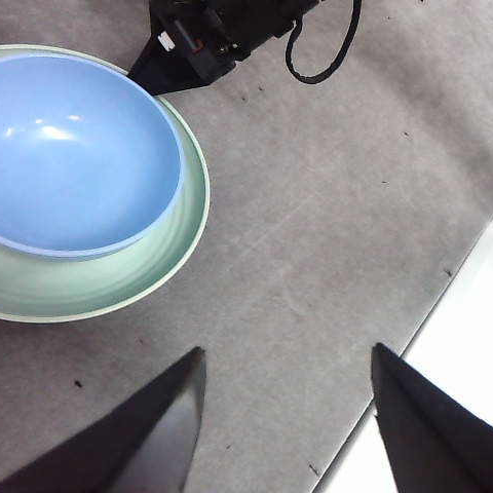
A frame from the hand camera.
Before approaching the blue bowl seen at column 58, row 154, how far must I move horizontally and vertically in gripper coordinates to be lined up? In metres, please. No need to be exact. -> Left by 0.15 metres, up by 0.02 metres.
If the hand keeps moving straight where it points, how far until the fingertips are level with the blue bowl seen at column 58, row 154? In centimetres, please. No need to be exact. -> 19 centimetres.
